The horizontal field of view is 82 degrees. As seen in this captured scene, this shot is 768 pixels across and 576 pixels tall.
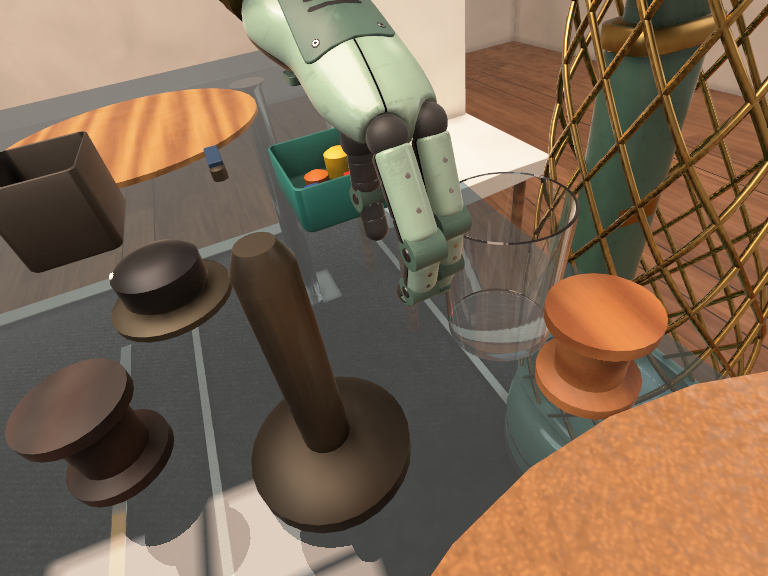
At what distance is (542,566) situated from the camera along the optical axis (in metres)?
0.139

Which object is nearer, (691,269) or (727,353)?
(727,353)

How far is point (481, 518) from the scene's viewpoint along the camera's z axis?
0.150 m

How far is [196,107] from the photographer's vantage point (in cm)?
80.0

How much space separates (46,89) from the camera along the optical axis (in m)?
2.740

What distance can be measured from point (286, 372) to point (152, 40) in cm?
340.7

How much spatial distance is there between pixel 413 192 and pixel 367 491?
15.2cm

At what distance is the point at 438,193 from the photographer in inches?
6.36

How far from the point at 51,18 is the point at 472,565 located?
11.628 feet

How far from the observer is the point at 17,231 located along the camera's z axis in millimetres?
410

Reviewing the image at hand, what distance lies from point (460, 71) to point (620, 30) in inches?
33.92

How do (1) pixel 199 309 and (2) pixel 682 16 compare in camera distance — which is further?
(2) pixel 682 16

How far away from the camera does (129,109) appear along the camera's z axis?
2.781ft

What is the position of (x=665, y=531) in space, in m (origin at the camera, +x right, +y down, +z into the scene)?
(0.091, 0.079, 0.142)

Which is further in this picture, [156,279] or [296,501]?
[156,279]

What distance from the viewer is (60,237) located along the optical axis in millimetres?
428

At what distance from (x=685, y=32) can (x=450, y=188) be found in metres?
0.528

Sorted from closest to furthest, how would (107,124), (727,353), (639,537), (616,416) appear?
(639,537)
(616,416)
(107,124)
(727,353)

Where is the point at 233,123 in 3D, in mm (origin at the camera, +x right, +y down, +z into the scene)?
(-243, -265, 708)

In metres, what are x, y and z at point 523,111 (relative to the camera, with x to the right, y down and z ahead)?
(0.822, -1.041, 2.589)

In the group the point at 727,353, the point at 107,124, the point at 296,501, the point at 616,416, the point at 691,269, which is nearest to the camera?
the point at 616,416

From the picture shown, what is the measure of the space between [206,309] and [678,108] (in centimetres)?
62.6

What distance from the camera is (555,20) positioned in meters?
3.323
